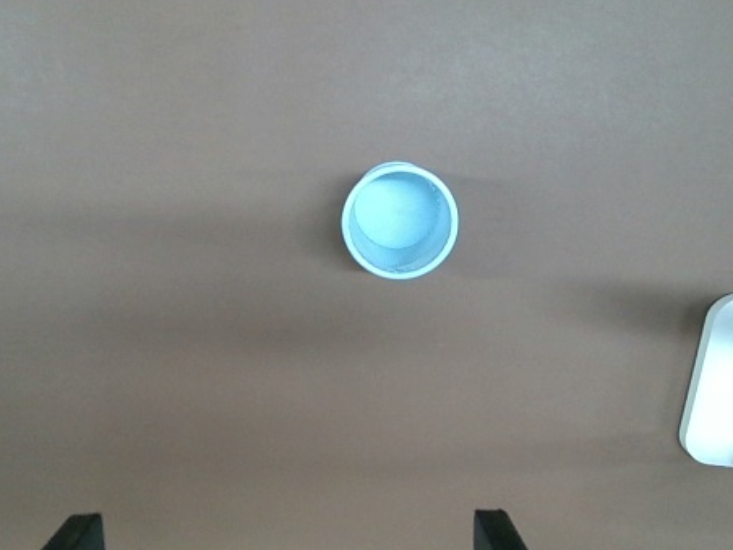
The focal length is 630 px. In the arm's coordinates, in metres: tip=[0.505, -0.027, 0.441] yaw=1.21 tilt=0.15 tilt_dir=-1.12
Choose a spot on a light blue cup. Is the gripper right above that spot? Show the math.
Light blue cup: pixel (401, 210)
Spot straight below the gripper: (364, 250)
Offset right in the picture ≈ 0.035 m
Offset up in the picture ≈ 0.039 m
Picture right, in the arm's axes = (cos(yaw), sin(yaw)) = (cos(1.21), sin(1.21)) = (0.353, 0.936)
Picture up, in the arm's axes = (-sin(yaw), cos(yaw)) = (-0.936, 0.353)
Move = offset right × picture right + offset up × picture up = 0.035 × (0.353, 0.936) + 0.039 × (-0.936, 0.353) = (-0.024, 0.047) m
Target = tip + move = (0.505, -0.027) + (-0.024, 0.047) = (0.481, 0.020) m
Length of the move = √((-0.024)² + 0.047²) = 0.053 m
Lined up (within 0.02 m)? 0.053 ≥ 0.02, so no
